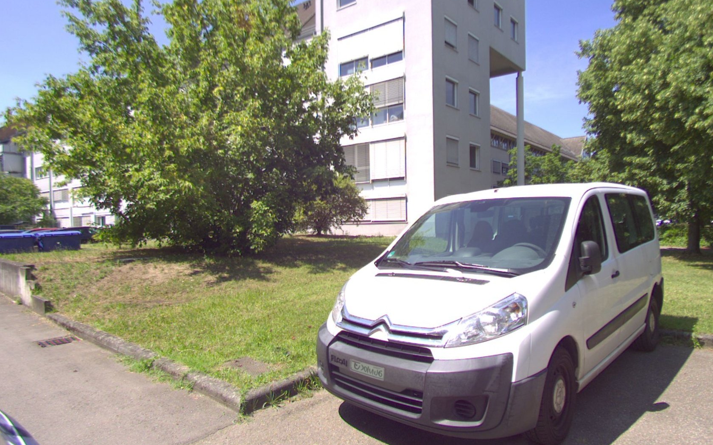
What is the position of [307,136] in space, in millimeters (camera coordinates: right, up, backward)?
(-1256, 2159, -10927)

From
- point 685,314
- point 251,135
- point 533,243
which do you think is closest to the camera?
point 533,243

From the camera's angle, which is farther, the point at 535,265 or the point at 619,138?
the point at 619,138

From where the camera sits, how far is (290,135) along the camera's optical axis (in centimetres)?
1016

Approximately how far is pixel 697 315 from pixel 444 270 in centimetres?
486

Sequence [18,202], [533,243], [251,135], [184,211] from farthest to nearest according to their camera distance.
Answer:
[18,202] → [184,211] → [251,135] → [533,243]

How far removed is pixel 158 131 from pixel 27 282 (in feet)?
13.8

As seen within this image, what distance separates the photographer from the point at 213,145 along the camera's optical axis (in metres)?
10.1

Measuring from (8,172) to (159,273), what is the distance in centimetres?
5871

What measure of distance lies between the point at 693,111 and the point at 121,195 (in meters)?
13.9

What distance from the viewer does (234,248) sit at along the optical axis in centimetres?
1194

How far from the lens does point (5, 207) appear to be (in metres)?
44.5

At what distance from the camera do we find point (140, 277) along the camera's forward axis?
344 inches

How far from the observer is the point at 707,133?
1117cm

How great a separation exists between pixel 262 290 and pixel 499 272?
562 centimetres

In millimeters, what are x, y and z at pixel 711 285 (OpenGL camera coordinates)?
(7521, -1295, -8989)

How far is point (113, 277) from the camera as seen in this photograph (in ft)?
28.7

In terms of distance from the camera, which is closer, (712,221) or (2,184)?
(712,221)

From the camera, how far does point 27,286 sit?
8318mm

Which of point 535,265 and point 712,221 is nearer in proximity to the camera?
point 535,265

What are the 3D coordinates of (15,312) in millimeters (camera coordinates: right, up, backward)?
(-6553, -1695, -8088)

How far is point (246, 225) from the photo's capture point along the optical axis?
412 inches

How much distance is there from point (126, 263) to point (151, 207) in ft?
4.56
